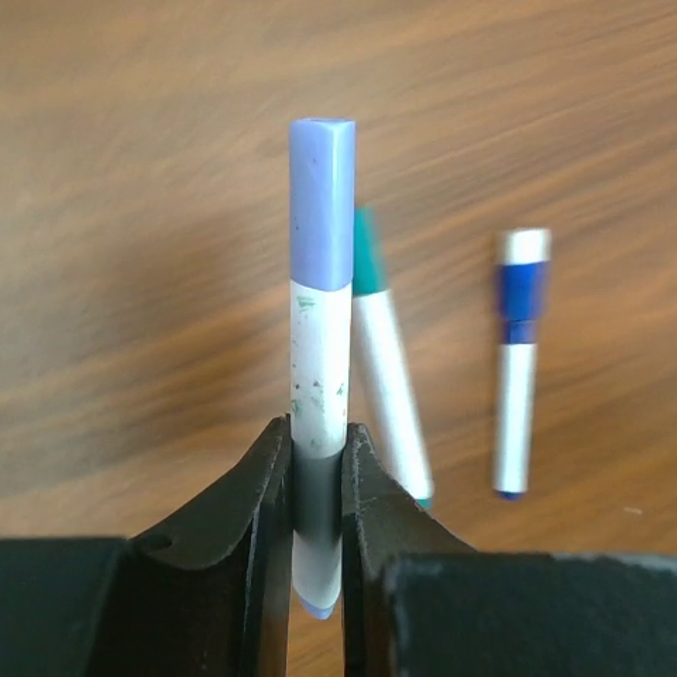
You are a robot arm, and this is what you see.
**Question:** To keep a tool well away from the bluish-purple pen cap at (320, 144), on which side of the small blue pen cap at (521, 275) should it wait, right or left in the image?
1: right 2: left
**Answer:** 1

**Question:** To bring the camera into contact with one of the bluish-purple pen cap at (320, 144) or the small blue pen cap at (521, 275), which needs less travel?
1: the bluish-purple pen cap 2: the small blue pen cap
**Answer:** 1

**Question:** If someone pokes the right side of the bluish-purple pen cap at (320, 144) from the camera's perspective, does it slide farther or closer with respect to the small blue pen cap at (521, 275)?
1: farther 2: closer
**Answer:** 1

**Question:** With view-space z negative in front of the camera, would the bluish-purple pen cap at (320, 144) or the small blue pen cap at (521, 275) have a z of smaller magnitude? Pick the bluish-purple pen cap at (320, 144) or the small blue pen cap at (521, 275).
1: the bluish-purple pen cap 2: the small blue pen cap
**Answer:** 1

